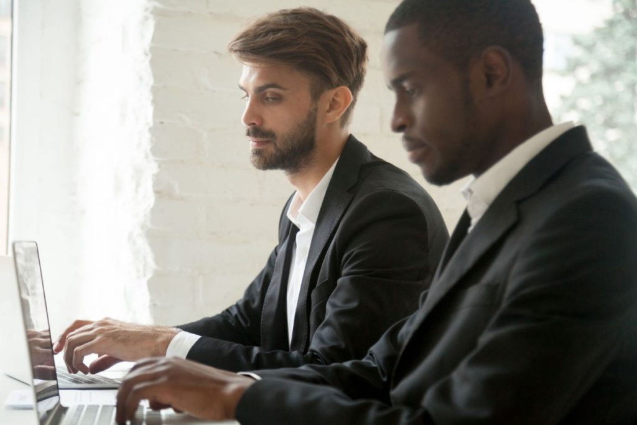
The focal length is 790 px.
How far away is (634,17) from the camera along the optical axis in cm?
249

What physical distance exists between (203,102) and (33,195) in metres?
0.64

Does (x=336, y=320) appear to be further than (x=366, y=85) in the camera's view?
No

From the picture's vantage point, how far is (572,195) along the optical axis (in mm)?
807

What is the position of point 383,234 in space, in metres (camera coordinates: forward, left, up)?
(1.39, -0.11, -0.04)

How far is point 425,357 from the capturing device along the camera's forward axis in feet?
2.94

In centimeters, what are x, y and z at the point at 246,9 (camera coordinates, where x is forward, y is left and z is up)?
(202, 18, 52)

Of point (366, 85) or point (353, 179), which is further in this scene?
point (366, 85)

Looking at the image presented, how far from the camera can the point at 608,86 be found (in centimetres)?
246

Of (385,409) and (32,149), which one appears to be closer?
(385,409)

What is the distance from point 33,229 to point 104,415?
1372 millimetres

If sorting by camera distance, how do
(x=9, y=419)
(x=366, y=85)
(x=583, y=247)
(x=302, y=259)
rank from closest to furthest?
(x=583, y=247)
(x=9, y=419)
(x=302, y=259)
(x=366, y=85)

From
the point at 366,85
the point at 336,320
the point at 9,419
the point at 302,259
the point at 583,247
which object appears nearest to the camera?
the point at 583,247

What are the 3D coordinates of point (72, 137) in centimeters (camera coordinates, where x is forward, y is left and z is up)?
(231, 72, 22)

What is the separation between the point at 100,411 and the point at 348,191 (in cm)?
66

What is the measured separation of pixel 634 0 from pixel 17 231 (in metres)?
1.99

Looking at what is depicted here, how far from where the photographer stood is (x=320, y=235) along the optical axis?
4.93ft

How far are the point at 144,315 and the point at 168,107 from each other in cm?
52

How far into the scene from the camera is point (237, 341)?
174 cm

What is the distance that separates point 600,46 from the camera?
2.48 metres

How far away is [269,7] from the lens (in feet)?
6.69

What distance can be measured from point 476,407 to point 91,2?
186 centimetres

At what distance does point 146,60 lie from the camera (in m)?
1.96
